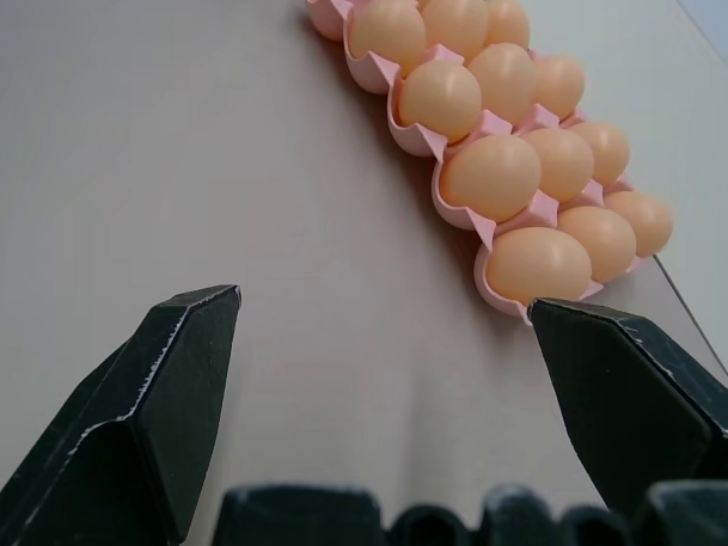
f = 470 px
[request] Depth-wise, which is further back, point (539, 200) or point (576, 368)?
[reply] point (539, 200)
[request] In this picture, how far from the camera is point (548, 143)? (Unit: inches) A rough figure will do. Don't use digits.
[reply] nine inches
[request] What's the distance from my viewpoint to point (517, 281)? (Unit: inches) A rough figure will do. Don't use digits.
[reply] eight inches
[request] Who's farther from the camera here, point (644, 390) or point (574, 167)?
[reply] point (574, 167)
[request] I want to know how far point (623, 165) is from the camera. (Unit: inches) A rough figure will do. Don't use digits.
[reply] ten inches
